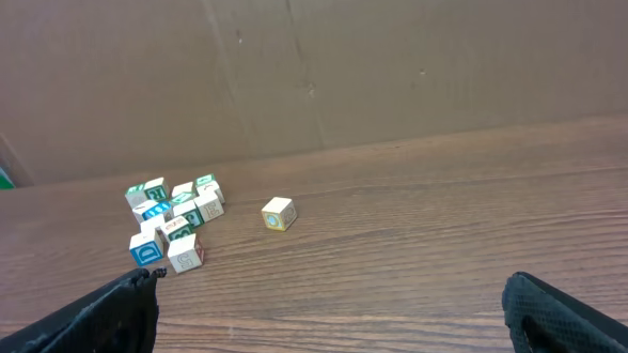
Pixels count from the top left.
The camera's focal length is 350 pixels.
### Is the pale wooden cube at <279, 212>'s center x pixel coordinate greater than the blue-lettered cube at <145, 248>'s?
yes

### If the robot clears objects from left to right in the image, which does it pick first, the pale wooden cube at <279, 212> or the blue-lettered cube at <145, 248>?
the blue-lettered cube

